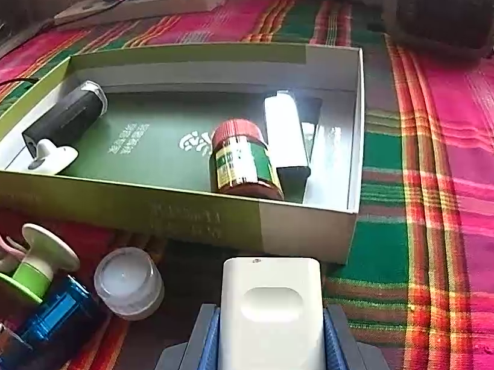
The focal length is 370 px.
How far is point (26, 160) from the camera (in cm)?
22.5
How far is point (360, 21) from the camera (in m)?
0.372
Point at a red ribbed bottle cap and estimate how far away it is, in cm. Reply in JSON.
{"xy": [237, 126], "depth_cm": 18.0}
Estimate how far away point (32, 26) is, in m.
0.523
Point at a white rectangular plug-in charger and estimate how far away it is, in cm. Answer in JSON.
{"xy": [271, 311], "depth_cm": 11.1}
